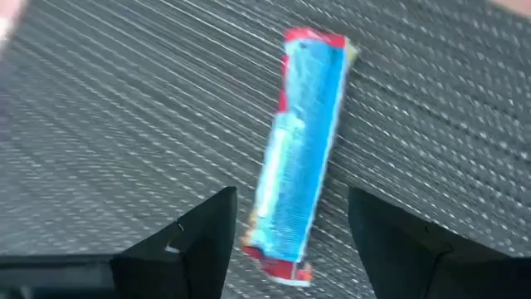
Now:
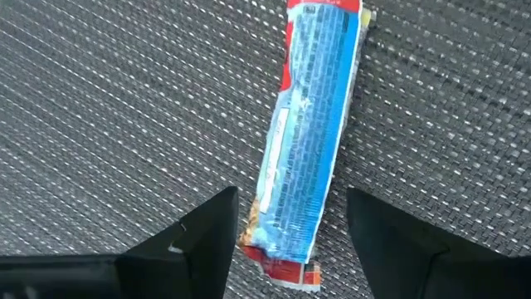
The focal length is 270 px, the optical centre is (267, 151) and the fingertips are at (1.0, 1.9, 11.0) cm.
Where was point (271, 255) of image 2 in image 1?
[268, 255]
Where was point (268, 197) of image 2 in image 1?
[266, 204]
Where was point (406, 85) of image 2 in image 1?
[384, 109]
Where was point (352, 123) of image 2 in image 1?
[339, 141]
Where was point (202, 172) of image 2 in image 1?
[206, 181]
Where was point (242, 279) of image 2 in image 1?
[241, 277]
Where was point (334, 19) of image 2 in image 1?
[324, 54]
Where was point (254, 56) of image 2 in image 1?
[255, 81]
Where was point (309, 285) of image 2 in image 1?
[301, 281]
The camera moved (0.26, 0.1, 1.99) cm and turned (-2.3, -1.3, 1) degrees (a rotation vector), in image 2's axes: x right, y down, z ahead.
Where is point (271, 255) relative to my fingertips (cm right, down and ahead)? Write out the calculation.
In image 1: (268, 255)
Lens distortion: small, but there's too little parallax to triangulate reliably
Depth by eye ≈ 11.8 cm
Right of the camera = (x − centre x) × depth ÷ focal length = (271 − 267) × 11.8 ÷ 270 = 0.2 cm
Down from the camera = (y − centre y) × depth ÷ focal length = (255 − 151) × 11.8 ÷ 270 = 4.5 cm
Offset = (right, down, depth) − fingertips = (0.2, 4.5, 11.8) − (1.0, 1.9, 11.0) = (-0.8, 2.6, 0.8) cm
Between the fingers? no
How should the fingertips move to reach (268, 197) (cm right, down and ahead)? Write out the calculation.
In image 1: (266, 204)
Lens distortion: small
With the camera's turn undone = (266, 204) rotated by (2.3, 1.3, -1) degrees = (273, 193)
Parallax in x = 273 − 268 = 5 px, too small to triangulate
Depth by eye ≈ 11.7 cm
Right of the camera = (x − centre x) × depth ÷ focal length = (268 − 267) × 11.7 ÷ 270 = 0.0 cm
Down from the camera = (y − centre y) × depth ÷ focal length = (197 − 151) × 11.7 ÷ 270 = 2.0 cm
Offset = (right, down, depth) − fingertips = (0.0, 2.0, 11.7) − (1.0, 1.9, 11.0) = (-1.0, 0.1, 0.7) cm
Between the fingers? maybe
